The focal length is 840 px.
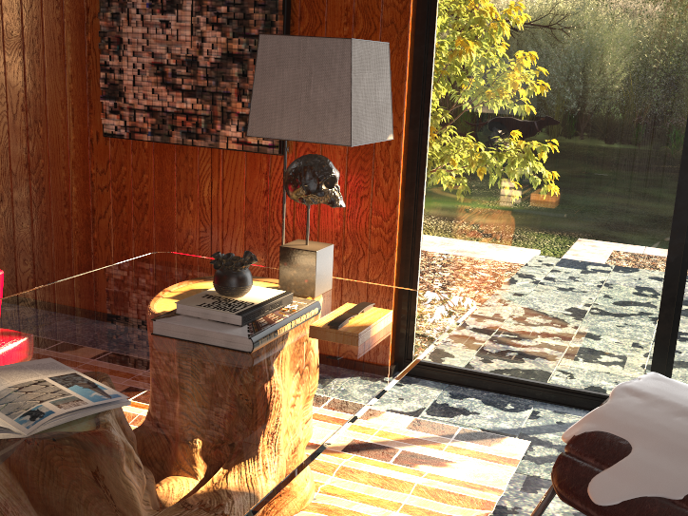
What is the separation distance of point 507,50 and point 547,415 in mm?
1428

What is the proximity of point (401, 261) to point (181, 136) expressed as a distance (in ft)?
3.60

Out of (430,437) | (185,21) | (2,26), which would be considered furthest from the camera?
(2,26)

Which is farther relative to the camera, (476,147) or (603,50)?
(476,147)

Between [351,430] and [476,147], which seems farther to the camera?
[476,147]

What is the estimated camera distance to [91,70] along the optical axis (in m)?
3.92

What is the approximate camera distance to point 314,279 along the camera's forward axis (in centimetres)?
245

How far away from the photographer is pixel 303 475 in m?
2.50

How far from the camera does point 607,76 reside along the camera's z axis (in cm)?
309

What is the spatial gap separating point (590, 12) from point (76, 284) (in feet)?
6.65

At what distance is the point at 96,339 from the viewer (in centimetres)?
204

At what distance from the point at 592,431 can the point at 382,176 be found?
5.45ft

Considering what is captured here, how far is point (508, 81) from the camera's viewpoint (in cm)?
324

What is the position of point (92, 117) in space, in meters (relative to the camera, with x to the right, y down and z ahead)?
(-1.15, -0.65, 3.97)

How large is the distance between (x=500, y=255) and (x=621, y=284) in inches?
19.2

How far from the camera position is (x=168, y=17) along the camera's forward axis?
3623 mm

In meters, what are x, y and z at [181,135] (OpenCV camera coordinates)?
(-0.70, -0.53, 3.71)

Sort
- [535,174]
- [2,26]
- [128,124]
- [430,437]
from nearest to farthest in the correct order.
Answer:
[430,437] < [535,174] < [128,124] < [2,26]

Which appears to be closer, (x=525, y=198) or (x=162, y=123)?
(x=525, y=198)

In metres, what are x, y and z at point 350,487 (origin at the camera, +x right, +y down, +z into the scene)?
(0.02, 0.73, 2.66)

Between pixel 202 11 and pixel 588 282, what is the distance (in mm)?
1923

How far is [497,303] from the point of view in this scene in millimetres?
3427

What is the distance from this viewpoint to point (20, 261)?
14.2ft
